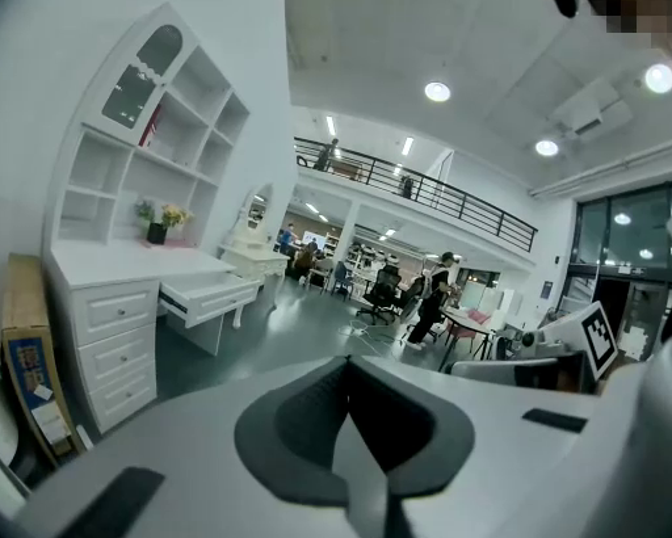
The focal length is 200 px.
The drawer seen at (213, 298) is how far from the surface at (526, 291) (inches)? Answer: 277.2 in.
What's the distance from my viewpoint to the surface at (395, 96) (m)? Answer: 3.596 m.
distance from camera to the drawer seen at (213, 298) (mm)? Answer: 853 mm.
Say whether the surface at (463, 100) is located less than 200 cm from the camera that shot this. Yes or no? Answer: No.
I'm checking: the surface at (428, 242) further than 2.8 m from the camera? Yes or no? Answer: Yes.
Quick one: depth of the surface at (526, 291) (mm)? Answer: 4333 mm.
